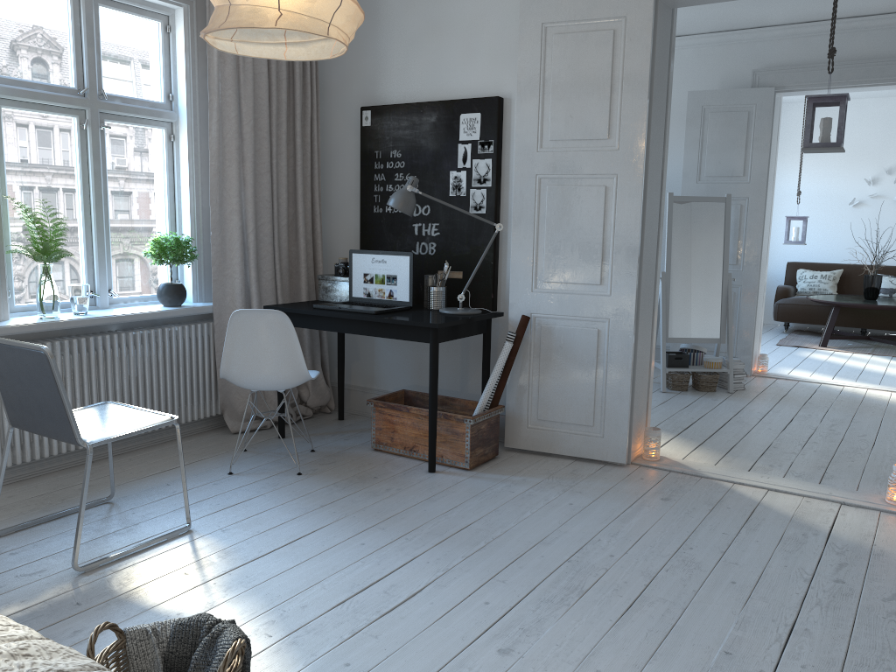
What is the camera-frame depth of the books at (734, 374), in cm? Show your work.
Opposite edges: (720, 377), (746, 372)
True span across the line of sight ≈ 20.5 cm
Span in pixels = √((746 − 720)² + (377 − 372)²) = 26 px
Focal length ≈ 780 px
Distance = focal length × true span ÷ span in pixels = 780 × 20.5 ÷ 26 = 615.0 cm
